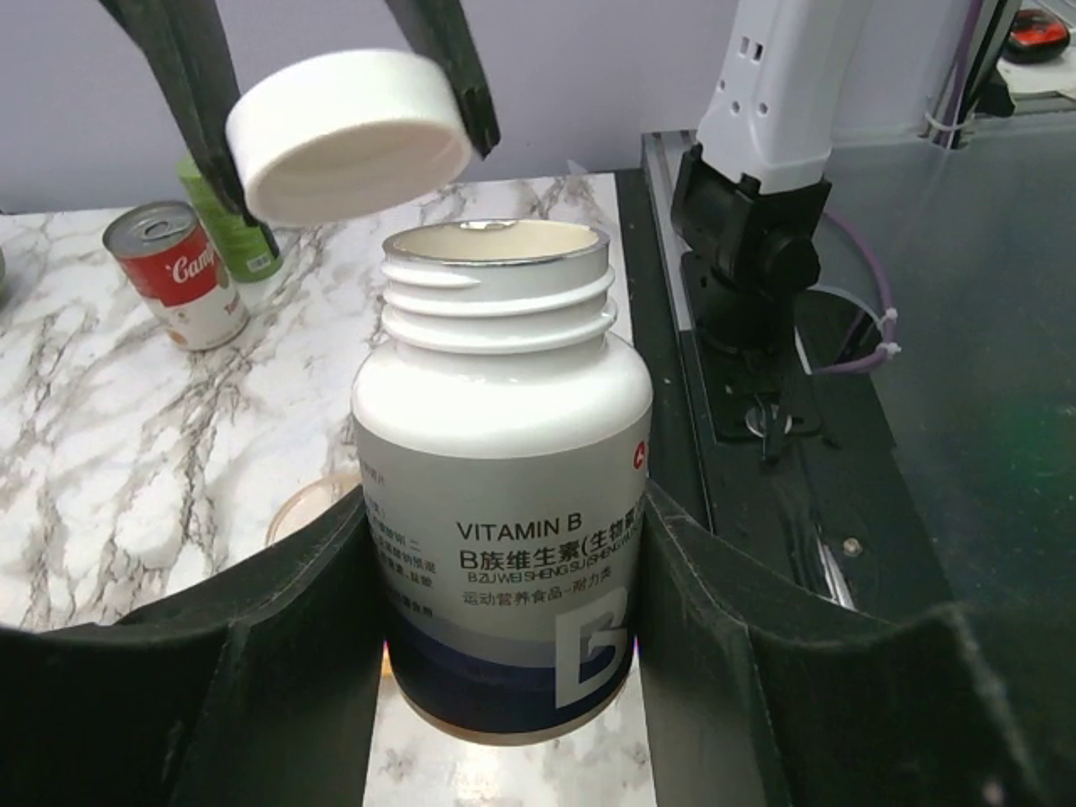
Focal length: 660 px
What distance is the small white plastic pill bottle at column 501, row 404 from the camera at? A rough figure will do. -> Approximately 4 in.
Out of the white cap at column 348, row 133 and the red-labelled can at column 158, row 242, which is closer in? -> The white cap.
